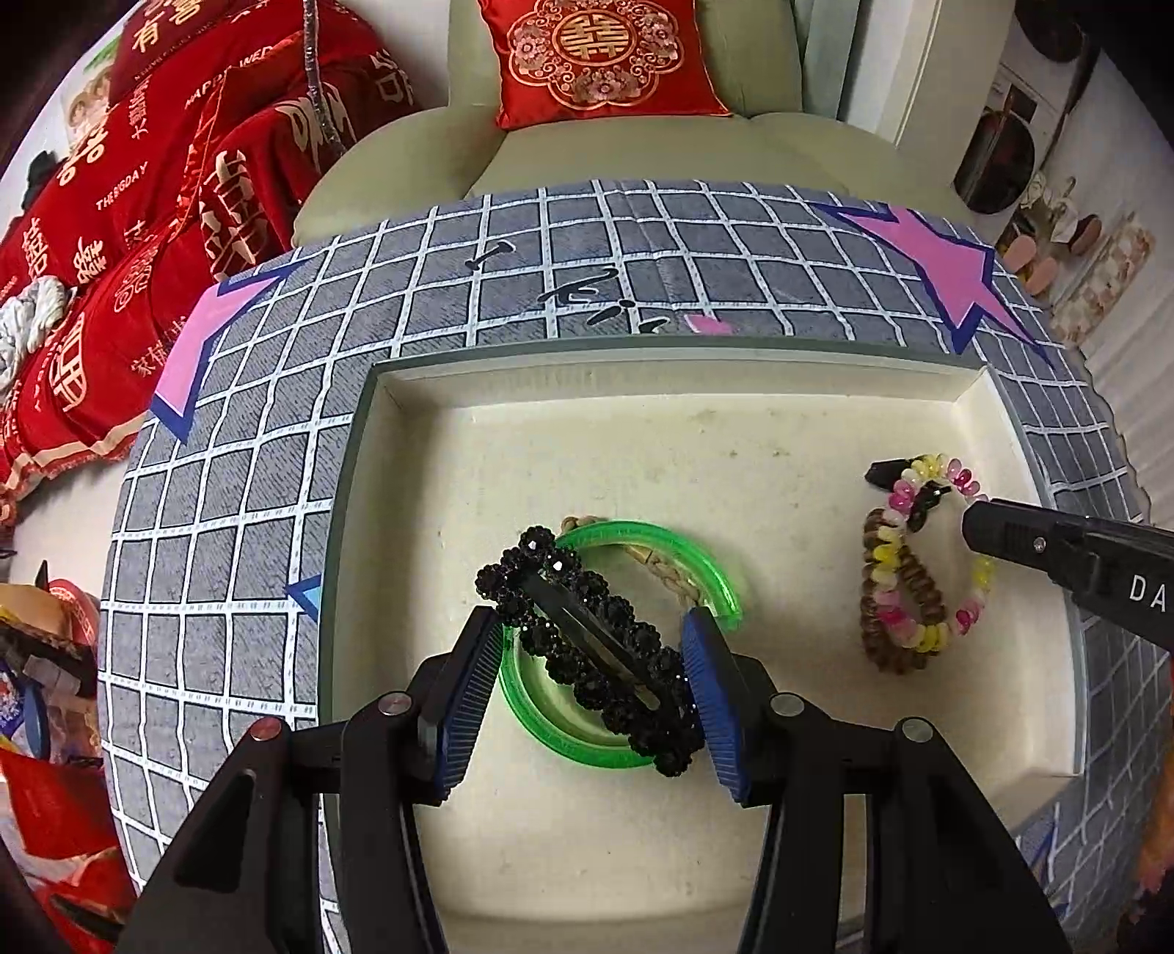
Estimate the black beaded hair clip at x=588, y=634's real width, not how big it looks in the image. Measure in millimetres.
26 mm
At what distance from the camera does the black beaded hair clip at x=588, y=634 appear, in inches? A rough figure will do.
5 in
